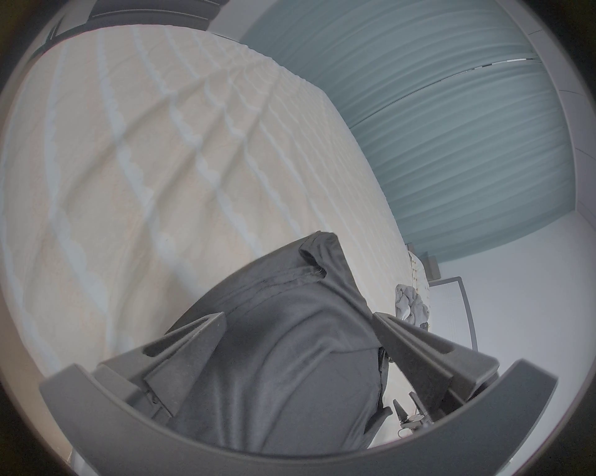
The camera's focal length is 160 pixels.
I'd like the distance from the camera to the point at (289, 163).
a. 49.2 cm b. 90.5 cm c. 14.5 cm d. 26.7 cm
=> d. 26.7 cm
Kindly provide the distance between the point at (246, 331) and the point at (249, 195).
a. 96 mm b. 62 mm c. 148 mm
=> c. 148 mm
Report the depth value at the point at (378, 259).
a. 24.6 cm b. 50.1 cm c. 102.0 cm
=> b. 50.1 cm
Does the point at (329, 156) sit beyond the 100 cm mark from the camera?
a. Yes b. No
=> b. No
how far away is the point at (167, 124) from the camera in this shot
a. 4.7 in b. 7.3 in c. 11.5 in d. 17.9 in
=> a. 4.7 in
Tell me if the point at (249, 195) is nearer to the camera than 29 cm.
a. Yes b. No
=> a. Yes
